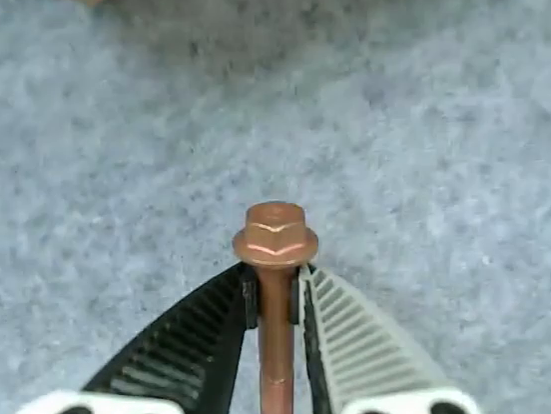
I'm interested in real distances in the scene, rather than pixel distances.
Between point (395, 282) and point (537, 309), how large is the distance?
0.046 m

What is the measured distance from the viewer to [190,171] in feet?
0.451

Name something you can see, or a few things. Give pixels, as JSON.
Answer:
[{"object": "copper bolt", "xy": [274, 249]}]

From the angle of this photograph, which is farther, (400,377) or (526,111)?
(526,111)

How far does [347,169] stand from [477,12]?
0.054 metres

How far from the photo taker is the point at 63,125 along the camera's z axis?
13.6cm

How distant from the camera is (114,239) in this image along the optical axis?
145 millimetres

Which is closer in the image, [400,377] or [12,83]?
[400,377]

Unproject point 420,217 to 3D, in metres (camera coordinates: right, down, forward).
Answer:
(0.044, 0.003, 0.137)

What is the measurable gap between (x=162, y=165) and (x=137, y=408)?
0.258 ft

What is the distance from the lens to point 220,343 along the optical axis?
0.314ft

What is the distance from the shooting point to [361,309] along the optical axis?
0.339 ft

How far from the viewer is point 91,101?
0.437 ft

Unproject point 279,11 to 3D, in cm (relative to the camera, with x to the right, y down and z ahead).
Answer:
(0.1, -5.4, 12.4)

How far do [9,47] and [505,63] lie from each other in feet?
0.462

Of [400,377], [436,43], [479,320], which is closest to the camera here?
[400,377]

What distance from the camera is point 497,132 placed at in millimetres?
128

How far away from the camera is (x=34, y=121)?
13.6 centimetres
